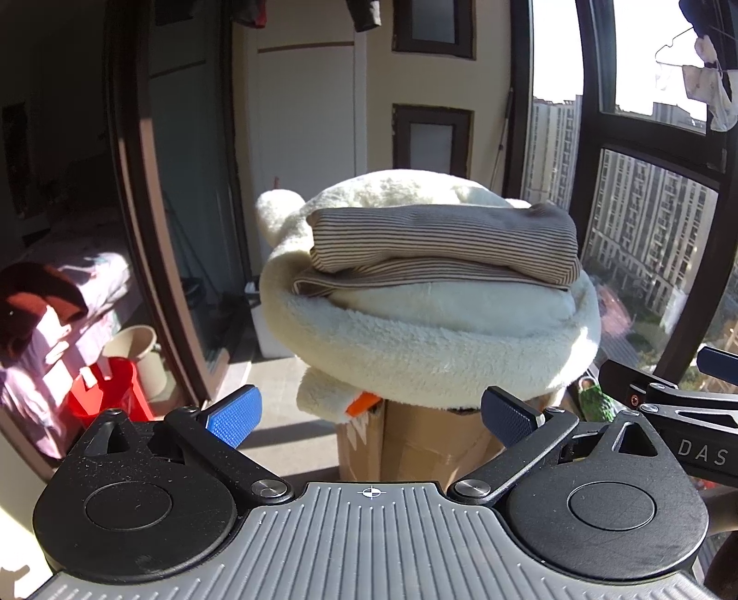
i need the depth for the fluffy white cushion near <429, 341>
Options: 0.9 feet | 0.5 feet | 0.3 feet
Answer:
0.9 feet
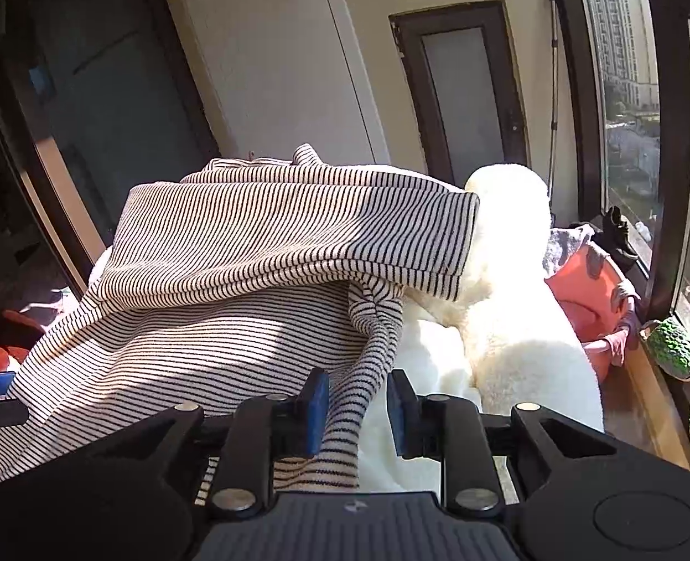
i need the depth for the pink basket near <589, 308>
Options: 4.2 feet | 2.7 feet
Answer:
4.2 feet
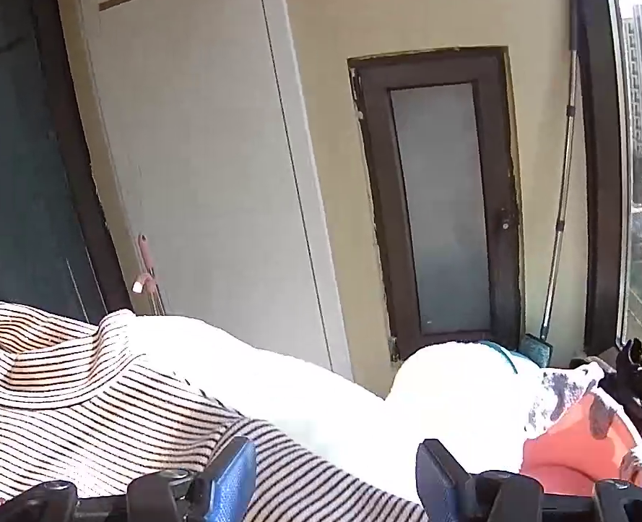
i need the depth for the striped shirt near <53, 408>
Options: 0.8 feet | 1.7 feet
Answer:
0.8 feet
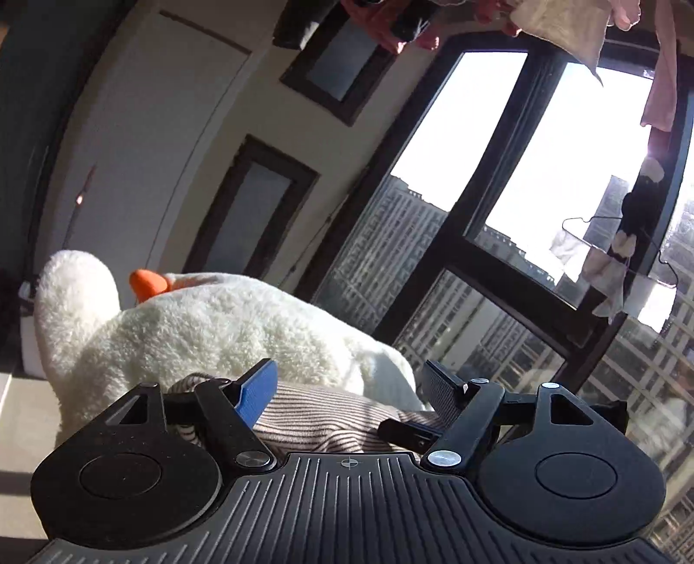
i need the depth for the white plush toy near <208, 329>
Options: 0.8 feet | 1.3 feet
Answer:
0.8 feet
